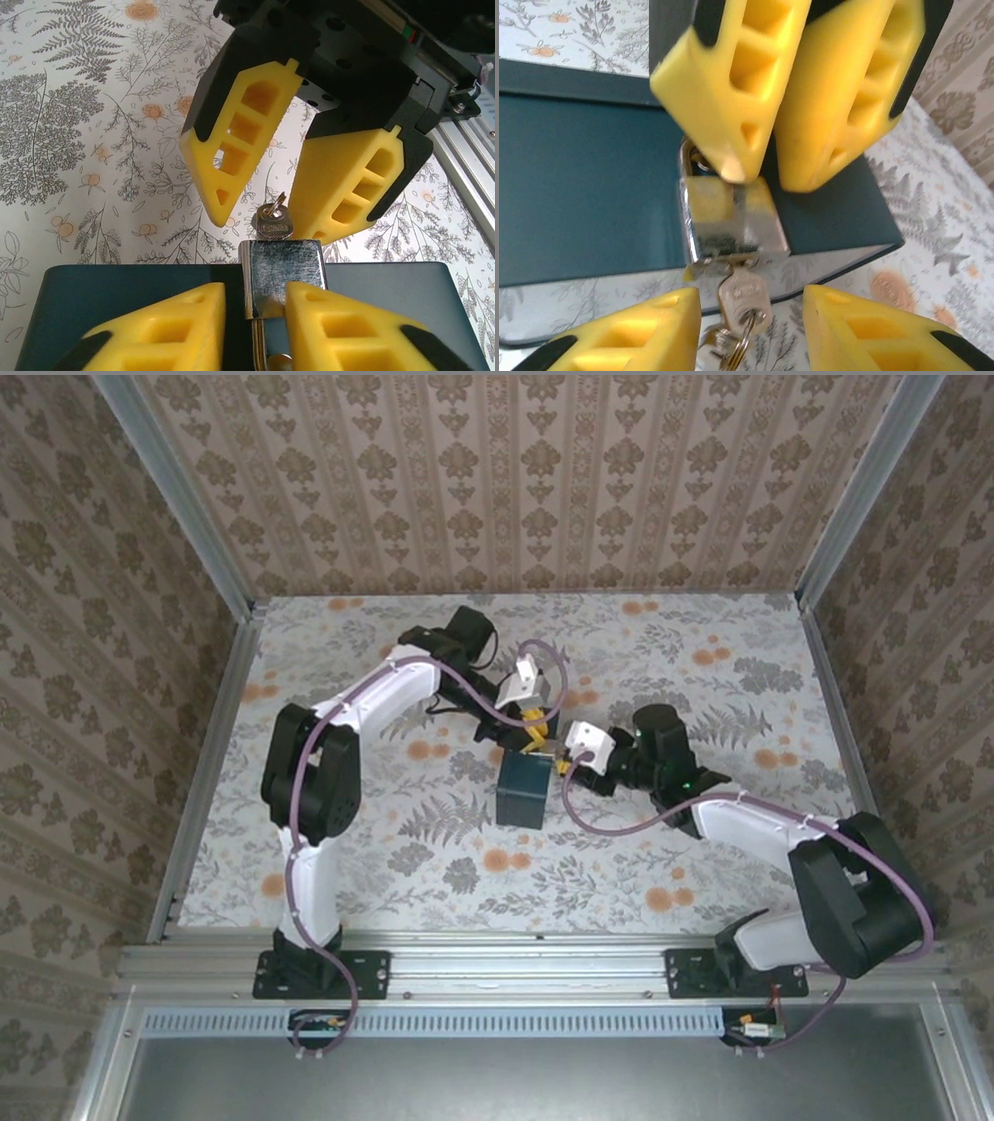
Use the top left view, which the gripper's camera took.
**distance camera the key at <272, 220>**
11.1 cm

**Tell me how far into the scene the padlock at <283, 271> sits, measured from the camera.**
9.8 cm

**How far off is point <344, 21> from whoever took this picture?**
9.7 cm

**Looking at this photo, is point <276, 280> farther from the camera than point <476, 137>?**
No

